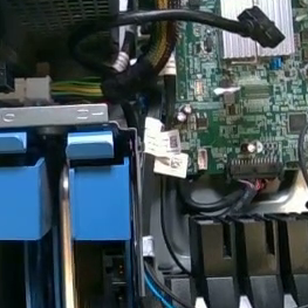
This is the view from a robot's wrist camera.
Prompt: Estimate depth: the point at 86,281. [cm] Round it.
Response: 17 cm

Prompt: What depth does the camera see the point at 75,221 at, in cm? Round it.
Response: 16 cm

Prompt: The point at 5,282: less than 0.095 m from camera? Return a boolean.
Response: false

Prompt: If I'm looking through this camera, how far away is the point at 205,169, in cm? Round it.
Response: 30 cm

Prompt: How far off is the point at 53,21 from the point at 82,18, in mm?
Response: 15 mm

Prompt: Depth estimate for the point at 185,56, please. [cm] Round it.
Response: 30 cm

